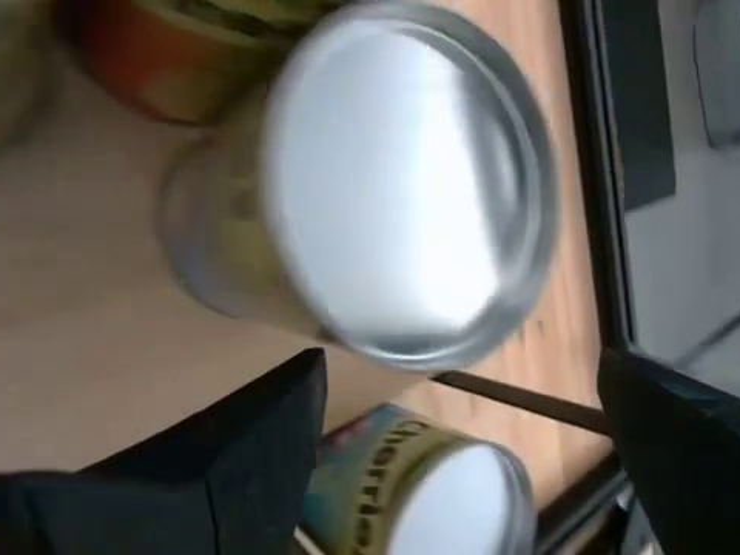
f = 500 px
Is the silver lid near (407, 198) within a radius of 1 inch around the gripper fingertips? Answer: no
